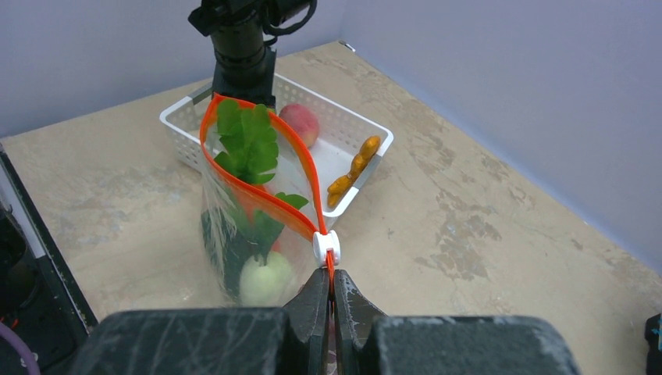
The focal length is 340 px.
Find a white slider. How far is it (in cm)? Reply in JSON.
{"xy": [326, 246], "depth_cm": 14.5}
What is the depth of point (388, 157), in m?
0.638
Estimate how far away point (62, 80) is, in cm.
53.3
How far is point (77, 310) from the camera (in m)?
0.379
